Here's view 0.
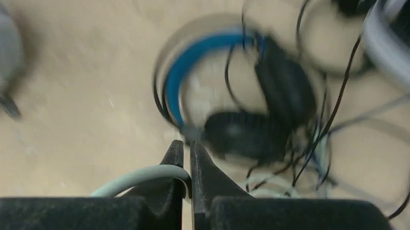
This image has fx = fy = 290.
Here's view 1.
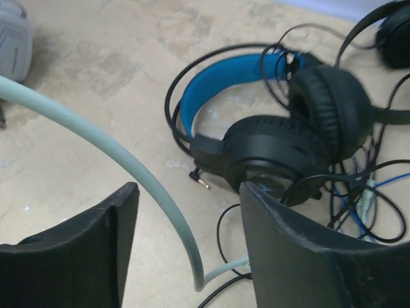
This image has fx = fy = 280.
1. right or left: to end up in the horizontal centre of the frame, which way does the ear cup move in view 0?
left
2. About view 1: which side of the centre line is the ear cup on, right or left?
right
